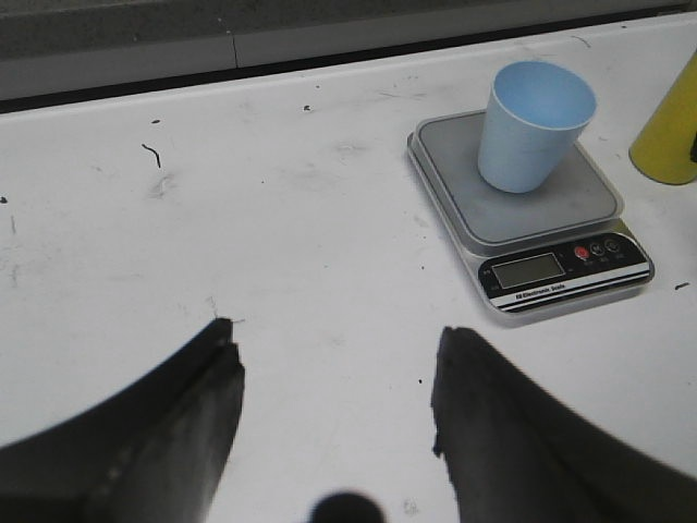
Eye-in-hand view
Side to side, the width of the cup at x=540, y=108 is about 6.6 centimetres.
